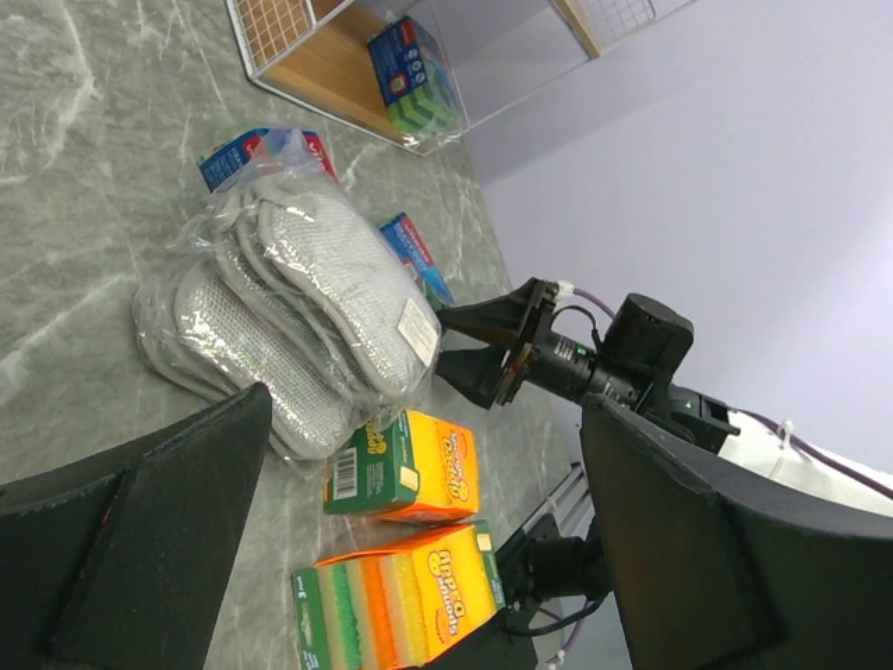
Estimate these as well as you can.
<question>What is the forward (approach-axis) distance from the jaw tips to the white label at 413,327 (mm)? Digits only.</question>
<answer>154</answer>
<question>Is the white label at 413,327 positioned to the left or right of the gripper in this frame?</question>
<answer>left</answer>
